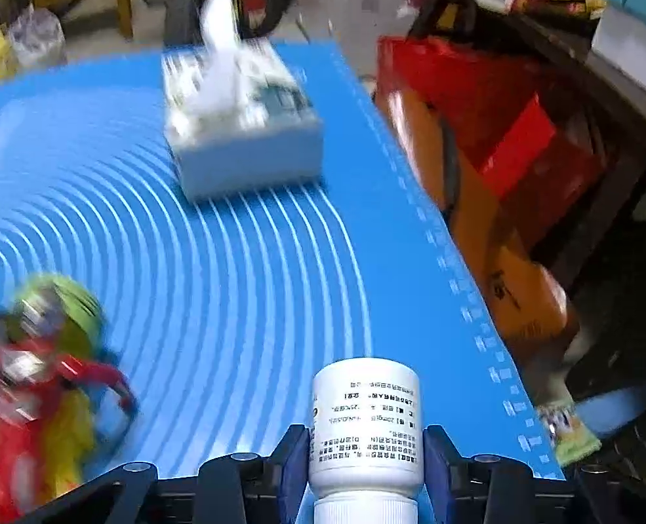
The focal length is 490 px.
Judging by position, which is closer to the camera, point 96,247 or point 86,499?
point 86,499

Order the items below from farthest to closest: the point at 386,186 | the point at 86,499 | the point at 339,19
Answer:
the point at 339,19, the point at 386,186, the point at 86,499

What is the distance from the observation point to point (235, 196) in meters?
0.315

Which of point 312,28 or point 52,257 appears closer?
point 52,257

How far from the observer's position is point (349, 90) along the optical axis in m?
0.431

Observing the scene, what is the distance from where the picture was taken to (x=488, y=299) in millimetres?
600

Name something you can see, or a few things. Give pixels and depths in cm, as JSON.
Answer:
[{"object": "white pill bottle", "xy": [365, 423], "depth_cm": 12.2}, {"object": "tissue box", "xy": [241, 128], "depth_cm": 28.2}]

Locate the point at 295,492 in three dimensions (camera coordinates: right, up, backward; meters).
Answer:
(-0.007, -0.052, -0.103)

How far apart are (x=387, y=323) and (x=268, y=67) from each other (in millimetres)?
201

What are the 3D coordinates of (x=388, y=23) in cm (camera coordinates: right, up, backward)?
(17.4, 70.4, -130.3)

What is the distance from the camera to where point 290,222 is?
0.987ft

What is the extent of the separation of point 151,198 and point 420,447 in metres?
0.254

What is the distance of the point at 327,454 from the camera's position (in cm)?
12.0

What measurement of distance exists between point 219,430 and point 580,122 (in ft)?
2.670

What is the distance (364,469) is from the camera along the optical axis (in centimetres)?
11.4

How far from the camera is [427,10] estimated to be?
3.386ft

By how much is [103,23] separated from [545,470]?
7.633 ft

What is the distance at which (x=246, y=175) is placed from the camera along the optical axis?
30.6 cm
